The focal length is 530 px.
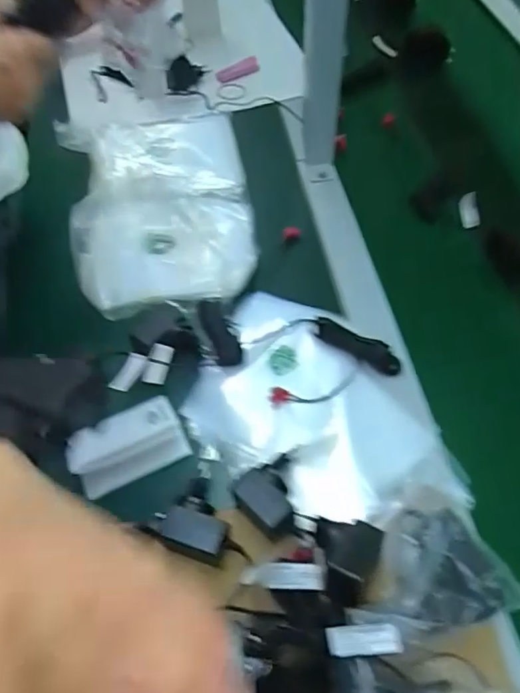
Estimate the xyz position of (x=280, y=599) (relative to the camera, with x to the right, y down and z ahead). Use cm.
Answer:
(1.6, 19.8, 41.7)

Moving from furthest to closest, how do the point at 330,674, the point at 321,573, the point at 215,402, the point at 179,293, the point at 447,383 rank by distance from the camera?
1. the point at 447,383
2. the point at 179,293
3. the point at 215,402
4. the point at 321,573
5. the point at 330,674

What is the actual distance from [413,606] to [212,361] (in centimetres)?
30.2

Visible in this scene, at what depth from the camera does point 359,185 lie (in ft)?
2.429

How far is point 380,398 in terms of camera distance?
0.547 meters

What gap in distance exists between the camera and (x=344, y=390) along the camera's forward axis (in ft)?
1.803

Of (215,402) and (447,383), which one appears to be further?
(447,383)

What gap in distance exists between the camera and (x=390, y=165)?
2.394 feet

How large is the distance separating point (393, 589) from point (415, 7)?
99.1cm

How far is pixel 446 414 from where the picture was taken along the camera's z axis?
70.2cm

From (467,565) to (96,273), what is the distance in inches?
19.06

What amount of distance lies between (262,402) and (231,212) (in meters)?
0.268

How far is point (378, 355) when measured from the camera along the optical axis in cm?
57.0

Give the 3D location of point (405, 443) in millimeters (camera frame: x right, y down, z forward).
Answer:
(142, 95, 521)

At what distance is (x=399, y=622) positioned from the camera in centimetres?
39.2

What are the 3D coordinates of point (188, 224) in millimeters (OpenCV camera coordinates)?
(-90, -154, 672)

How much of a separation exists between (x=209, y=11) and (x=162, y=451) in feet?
2.844

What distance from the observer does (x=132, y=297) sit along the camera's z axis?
619 millimetres

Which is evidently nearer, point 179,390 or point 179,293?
point 179,390

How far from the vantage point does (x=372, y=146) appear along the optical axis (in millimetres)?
733

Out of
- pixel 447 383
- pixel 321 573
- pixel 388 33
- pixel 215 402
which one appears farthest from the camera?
pixel 388 33

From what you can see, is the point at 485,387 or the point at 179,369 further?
the point at 485,387

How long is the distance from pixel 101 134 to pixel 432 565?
0.691 meters
